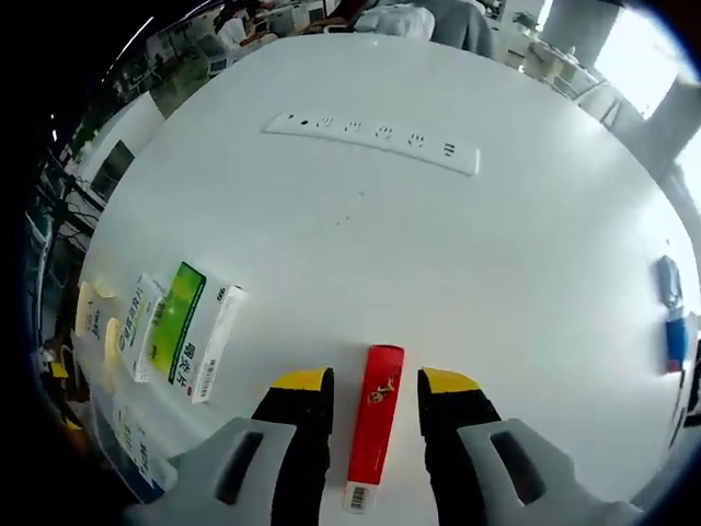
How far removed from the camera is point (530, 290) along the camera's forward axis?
20.1cm

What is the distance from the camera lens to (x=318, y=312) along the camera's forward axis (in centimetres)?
19.1

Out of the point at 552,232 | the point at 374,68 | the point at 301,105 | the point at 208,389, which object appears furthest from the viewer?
the point at 374,68

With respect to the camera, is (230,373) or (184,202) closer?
(230,373)

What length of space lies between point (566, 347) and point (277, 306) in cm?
30.4

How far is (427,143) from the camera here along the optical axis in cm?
26.1

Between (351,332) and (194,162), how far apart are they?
0.352 meters

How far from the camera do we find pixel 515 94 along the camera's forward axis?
346 mm

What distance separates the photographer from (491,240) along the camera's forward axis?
21.8cm

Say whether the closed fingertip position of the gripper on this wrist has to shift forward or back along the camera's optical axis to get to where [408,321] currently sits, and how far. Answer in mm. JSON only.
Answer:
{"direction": "forward", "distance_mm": 63}

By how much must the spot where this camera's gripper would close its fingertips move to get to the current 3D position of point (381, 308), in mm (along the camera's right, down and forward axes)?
(-5, -21, 66)

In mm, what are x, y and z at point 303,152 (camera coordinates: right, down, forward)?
(-87, -141, 252)

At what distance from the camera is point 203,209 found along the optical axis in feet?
0.740

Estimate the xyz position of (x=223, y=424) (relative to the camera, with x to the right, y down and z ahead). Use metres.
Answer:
(-0.146, 0.152, 0.150)

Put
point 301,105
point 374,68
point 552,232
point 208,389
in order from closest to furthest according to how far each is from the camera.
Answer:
point 208,389 → point 552,232 → point 301,105 → point 374,68

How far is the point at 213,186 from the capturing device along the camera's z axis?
0.778ft

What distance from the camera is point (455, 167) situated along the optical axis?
248 mm

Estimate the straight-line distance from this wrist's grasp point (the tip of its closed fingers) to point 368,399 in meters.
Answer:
0.034

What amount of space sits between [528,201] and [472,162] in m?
0.087

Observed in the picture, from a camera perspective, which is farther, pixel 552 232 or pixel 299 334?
pixel 552 232

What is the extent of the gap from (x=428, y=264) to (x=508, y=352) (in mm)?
115

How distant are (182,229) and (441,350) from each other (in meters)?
0.325

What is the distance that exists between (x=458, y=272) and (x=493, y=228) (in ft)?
0.227

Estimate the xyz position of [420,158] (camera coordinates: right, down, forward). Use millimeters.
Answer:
(54, -130, 251)

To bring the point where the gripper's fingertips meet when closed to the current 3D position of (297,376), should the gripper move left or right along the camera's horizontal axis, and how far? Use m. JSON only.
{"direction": "left", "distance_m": 0.043}

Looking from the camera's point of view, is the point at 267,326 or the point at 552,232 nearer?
the point at 267,326

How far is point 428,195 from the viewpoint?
9.15 inches
